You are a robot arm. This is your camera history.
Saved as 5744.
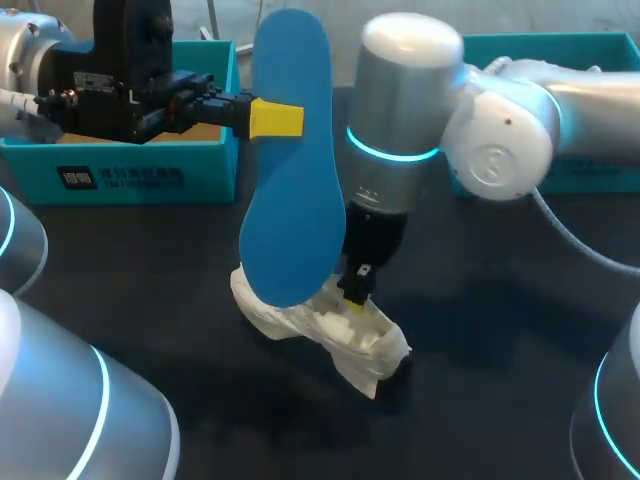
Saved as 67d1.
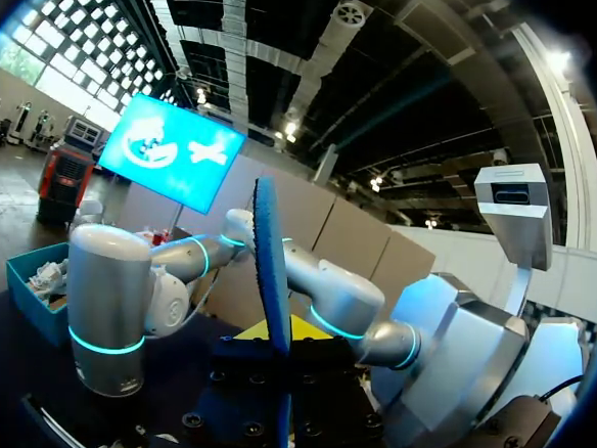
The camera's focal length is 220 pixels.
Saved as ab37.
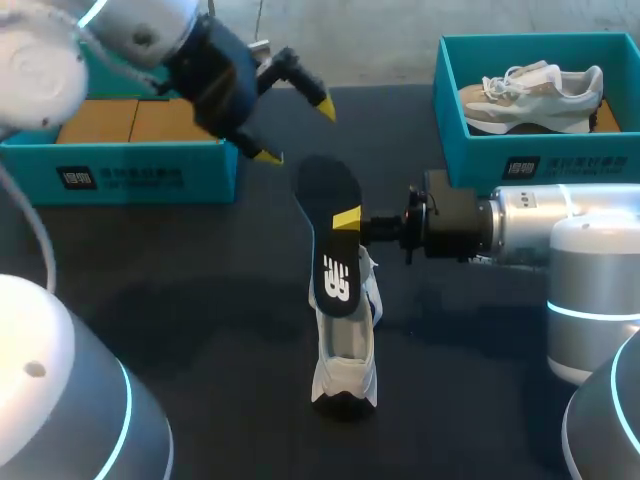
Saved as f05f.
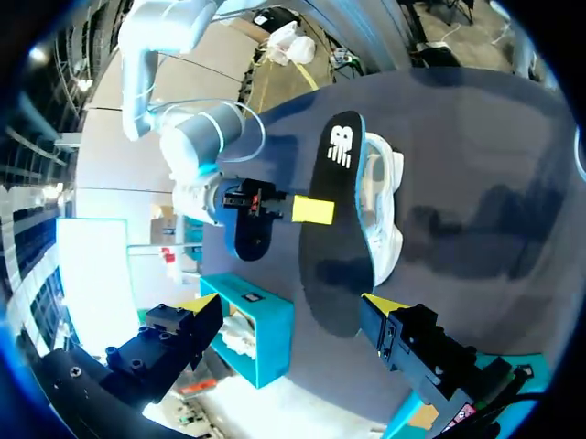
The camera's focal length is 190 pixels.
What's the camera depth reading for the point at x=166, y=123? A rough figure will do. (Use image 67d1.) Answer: 1.2 m
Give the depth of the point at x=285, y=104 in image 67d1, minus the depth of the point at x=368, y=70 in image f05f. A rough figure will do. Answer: 6.1 m
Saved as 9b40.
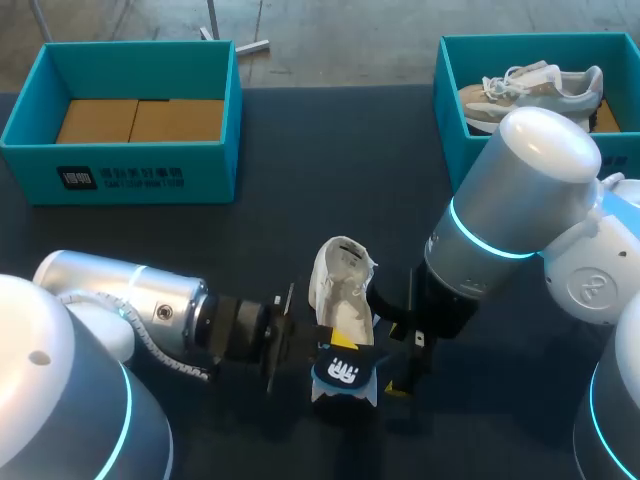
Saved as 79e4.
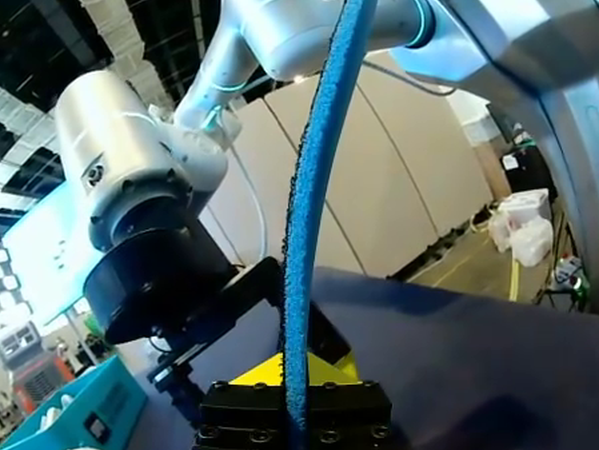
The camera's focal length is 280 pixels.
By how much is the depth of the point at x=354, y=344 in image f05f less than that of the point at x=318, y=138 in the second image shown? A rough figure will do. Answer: 7.6 m
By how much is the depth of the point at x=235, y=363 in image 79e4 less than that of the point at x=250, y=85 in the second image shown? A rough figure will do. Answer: 5.8 m
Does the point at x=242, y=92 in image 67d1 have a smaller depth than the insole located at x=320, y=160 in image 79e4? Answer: No
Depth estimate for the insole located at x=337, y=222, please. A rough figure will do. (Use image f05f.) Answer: 0.2 m
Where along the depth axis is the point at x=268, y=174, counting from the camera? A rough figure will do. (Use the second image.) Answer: 2.2 m
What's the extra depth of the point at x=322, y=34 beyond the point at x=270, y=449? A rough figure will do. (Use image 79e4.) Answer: 0.2 m
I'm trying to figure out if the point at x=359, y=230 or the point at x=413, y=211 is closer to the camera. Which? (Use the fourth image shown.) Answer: The point at x=359, y=230
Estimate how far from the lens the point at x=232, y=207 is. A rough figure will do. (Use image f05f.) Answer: 0.2 m
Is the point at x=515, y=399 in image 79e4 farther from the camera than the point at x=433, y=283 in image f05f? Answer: No
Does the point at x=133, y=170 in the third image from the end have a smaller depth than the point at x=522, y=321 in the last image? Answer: No
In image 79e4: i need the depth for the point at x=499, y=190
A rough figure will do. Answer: 2.3 m
